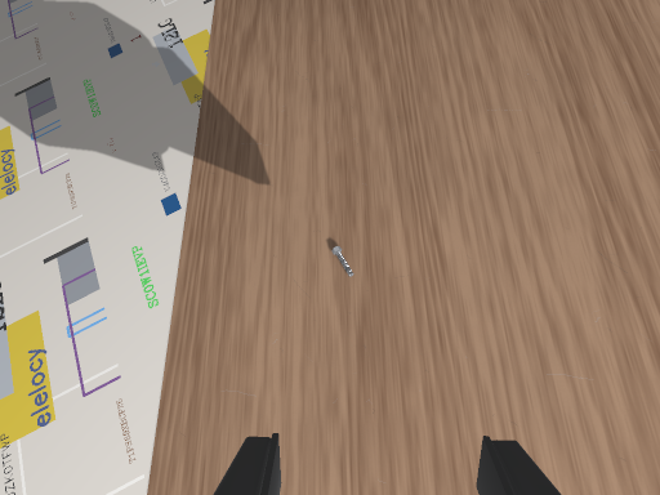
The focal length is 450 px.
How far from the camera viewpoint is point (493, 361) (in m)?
0.21

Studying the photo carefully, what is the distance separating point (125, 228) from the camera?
289 mm

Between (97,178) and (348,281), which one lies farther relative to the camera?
(97,178)

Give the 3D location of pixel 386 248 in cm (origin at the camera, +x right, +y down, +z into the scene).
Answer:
(3.1, 0.0, 25.0)

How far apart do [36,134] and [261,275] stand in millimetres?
228

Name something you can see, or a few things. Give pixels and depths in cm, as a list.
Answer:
- bolt [342,259]: 24.8 cm

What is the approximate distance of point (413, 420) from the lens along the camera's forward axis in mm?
210

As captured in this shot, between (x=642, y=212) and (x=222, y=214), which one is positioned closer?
(x=642, y=212)

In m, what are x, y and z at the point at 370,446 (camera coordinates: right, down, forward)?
(0.019, 0.092, 0.209)

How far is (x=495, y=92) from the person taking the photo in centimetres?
28.3

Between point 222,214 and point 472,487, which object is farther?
point 222,214

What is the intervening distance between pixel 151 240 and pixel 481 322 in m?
0.20

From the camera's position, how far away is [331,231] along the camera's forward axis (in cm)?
26.1

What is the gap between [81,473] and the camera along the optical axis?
22.8 centimetres

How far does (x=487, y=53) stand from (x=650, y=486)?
0.25 meters

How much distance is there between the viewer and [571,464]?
0.19 m

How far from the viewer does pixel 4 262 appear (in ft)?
0.97

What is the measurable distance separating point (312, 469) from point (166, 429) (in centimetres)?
7.8
